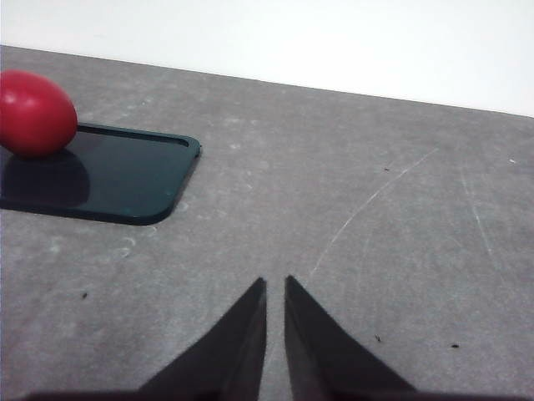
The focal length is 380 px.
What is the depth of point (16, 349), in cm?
21.2
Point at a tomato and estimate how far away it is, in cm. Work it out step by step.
Pixel: (36, 114)
Opposite edges: (38, 74), (38, 155)
Size in the image = 155 - 74 = 81 px
Real size: about 7.7 cm
Depth = focal length * real size / size in the image = 380 * 7.7 / 81 = 36.1 cm
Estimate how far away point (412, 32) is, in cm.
63.0
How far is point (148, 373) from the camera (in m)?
0.211
